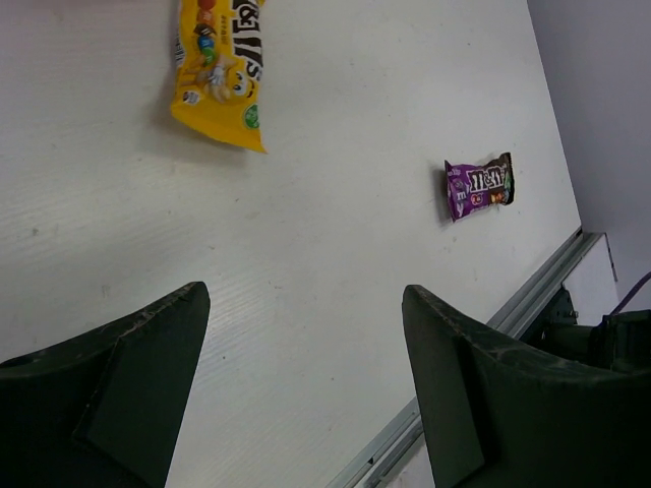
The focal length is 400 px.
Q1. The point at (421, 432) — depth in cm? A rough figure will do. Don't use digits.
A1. Thirty-seven centimetres

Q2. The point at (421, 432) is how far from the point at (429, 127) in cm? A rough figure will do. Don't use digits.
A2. Thirty centimetres

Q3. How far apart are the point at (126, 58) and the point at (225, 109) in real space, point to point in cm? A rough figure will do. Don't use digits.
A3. Six centimetres

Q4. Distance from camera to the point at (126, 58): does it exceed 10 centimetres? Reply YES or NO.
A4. YES

